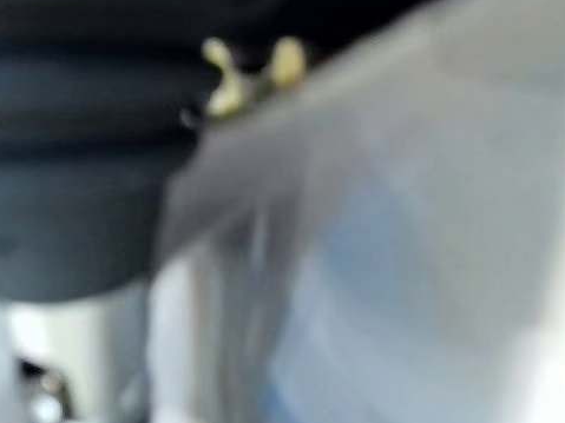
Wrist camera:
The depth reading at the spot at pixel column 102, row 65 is 7.7 cm.
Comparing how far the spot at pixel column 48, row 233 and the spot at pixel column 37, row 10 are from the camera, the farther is the spot at pixel column 48, row 233.
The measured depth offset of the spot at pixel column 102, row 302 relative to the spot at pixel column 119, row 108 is 3.1 cm.
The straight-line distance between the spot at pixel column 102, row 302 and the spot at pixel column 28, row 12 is 7.8 cm.
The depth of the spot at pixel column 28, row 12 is 6.7 cm.
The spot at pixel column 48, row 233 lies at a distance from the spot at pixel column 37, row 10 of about 5.4 cm.
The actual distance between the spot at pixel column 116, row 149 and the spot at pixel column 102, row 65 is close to 1.9 cm.
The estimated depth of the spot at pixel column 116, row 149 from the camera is 8.8 cm.
